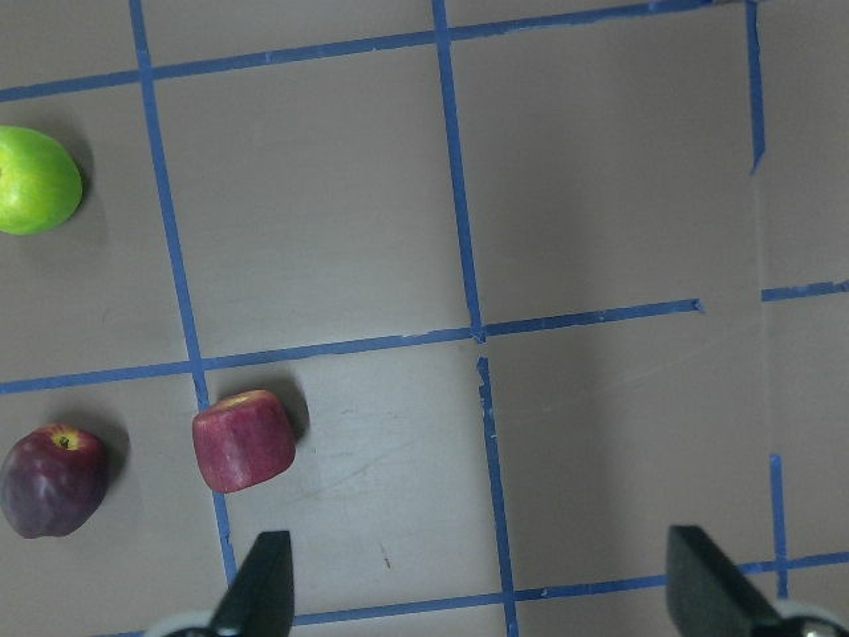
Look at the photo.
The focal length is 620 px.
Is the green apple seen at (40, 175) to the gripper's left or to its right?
Left.
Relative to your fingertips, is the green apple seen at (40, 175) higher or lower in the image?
Higher.
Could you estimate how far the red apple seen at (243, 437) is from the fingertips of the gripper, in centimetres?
33.7cm.
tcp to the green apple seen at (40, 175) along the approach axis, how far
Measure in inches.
12.0in.
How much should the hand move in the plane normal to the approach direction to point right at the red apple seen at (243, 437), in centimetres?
Left 15.3cm / down 6.3cm.
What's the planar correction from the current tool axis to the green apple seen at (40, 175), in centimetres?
Left 30.0cm / up 13.0cm.
